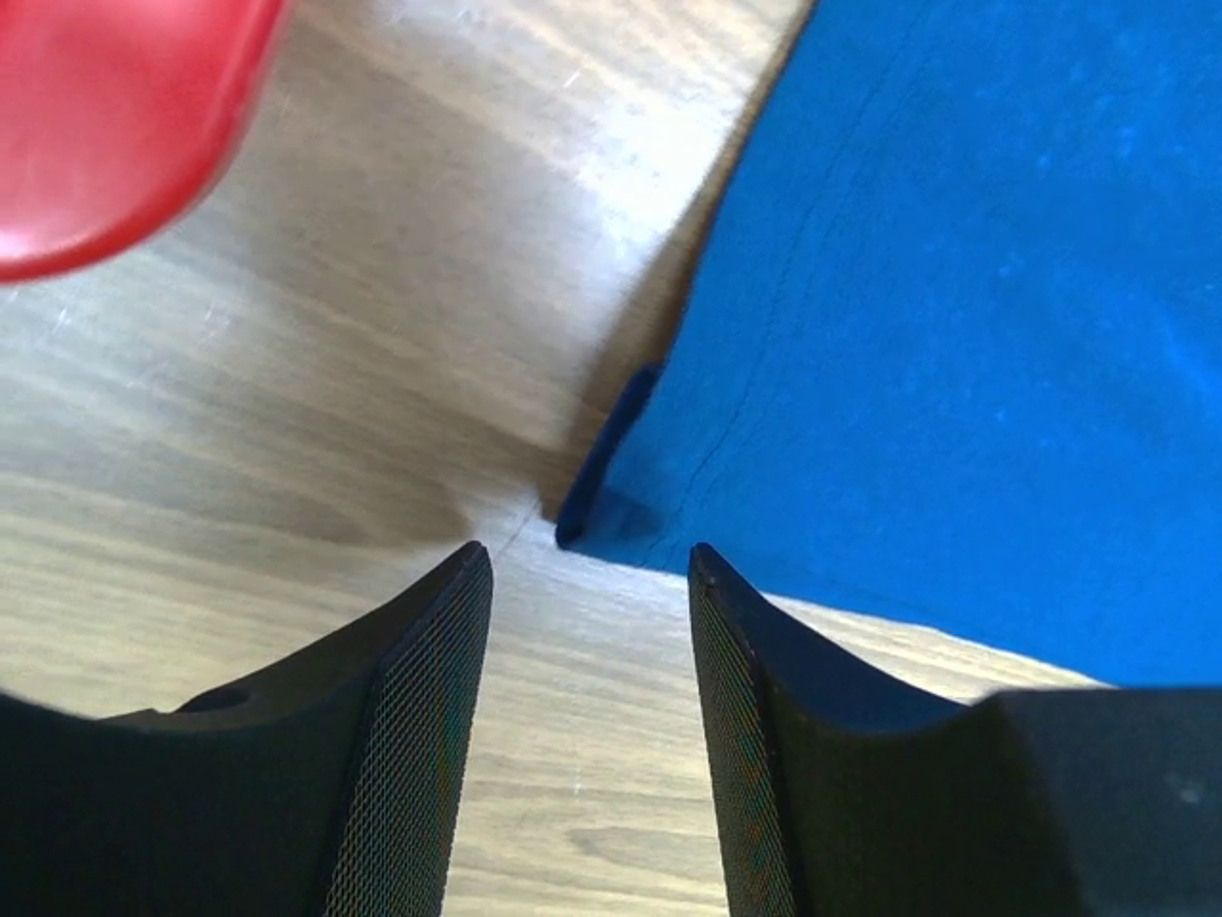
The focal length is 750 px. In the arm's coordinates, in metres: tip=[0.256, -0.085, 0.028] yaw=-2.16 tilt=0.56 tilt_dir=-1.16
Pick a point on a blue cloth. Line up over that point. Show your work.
Blue cloth: at (930, 405)
Spot straight below the gripper: (563, 526)
Offset right in the image ≈ 0.091 m
Offset up in the image ≈ 0.019 m
Image right, in the arm's axes = (cos(yaw), sin(yaw)) = (cos(-2.16), sin(-2.16)) = (-0.556, -0.831)
Image up, in the arm's axes = (-sin(yaw), cos(yaw)) = (0.831, -0.556)
Move = offset right · image right + offset up · image up = 0.091 · (-0.556, -0.831) + 0.019 · (0.831, -0.556) = (-0.035, -0.086) m
Goal = tip + move = (0.256, -0.085) + (-0.035, -0.086) = (0.221, -0.171) m
Length of the move = √((-0.035)² + (-0.086)²) = 0.093 m
Lined up already (within 0.02 m)? 0.093 ≥ 0.02, so no
